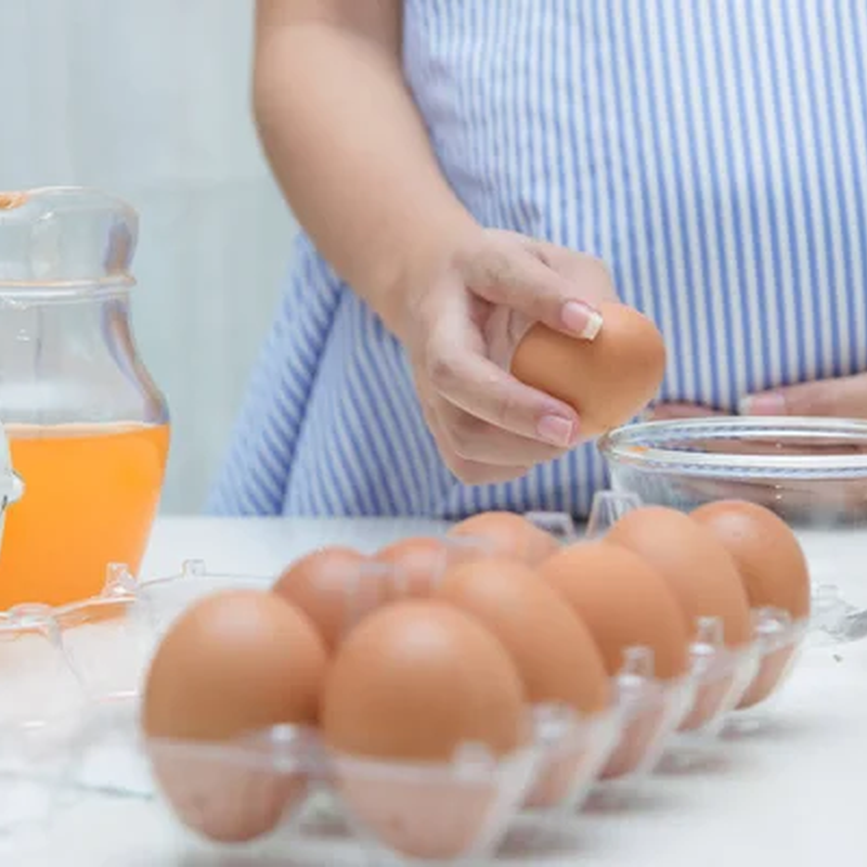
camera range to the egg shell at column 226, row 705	63.2 cm
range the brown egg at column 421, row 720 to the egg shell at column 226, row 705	5.0 cm
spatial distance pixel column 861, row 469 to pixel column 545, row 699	24.7 cm
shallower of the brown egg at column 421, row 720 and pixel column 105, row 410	The brown egg at column 421, row 720
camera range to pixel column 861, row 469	86.6 cm
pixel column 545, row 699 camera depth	65.1 cm
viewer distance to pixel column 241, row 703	63.2 cm
